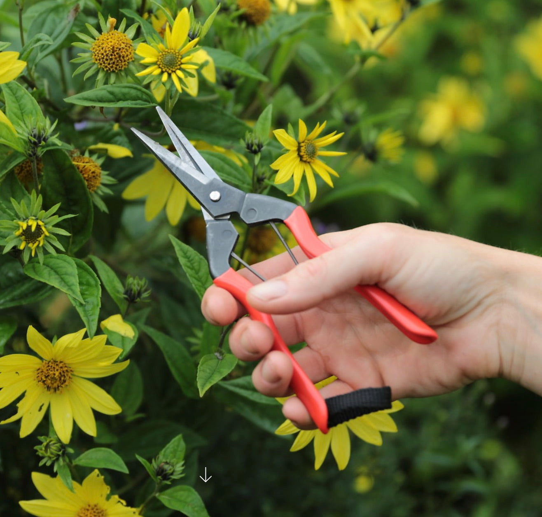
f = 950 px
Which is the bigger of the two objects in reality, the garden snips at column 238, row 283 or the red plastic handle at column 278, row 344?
The garden snips wins.
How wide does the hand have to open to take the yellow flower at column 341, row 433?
I'd say 7 cm.
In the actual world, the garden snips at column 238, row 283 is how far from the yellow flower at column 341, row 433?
12 cm
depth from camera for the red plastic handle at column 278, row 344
Depth: 50 cm.
